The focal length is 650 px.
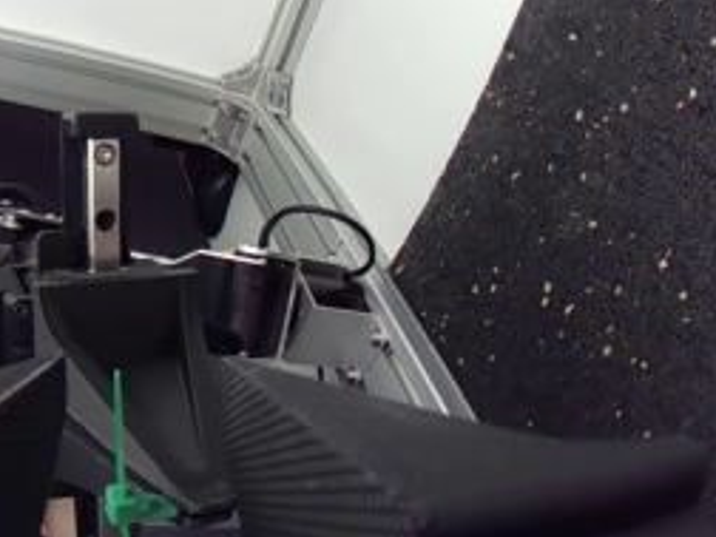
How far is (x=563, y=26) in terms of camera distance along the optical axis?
1.311 feet

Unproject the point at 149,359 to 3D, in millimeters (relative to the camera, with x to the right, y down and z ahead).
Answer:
(-59, 27, 179)

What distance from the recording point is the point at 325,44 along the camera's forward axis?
2.343ft

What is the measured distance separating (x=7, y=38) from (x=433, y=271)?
52.9 cm

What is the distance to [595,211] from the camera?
0.37m

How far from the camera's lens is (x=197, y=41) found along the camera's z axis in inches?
29.32

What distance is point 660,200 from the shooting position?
332 mm

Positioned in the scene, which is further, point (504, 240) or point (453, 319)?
point (453, 319)

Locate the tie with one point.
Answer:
(120, 447)

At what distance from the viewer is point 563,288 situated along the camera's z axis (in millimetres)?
385

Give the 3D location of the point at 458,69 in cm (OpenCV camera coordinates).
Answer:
(8.8, -15.6, 50.7)

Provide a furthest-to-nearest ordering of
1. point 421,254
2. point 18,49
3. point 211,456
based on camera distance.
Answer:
point 18,49
point 421,254
point 211,456

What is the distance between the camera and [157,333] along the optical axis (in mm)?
181

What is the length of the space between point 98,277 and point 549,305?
29.3cm

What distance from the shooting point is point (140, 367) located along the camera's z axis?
0.571ft

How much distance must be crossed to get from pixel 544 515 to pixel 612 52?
0.38 m

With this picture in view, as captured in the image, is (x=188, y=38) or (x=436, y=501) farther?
(x=188, y=38)

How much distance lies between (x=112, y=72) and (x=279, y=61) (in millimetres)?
207
